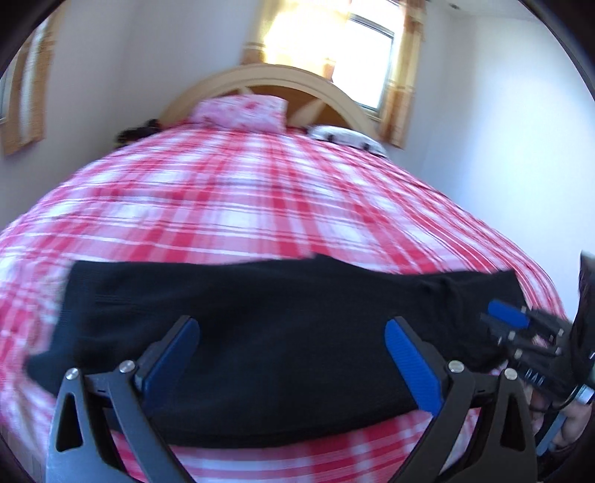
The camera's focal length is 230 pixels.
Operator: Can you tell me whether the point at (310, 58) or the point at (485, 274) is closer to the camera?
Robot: the point at (485, 274)
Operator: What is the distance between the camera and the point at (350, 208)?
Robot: 41.8cm
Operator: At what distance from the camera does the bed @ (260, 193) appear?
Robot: 38.2cm
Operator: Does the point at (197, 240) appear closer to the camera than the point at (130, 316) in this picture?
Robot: no
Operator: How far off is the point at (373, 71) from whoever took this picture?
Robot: 143.6cm
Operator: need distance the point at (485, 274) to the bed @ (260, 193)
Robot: 40.4cm
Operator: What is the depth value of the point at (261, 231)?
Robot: 28.8cm
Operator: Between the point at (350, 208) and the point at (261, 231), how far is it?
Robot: 20.8cm
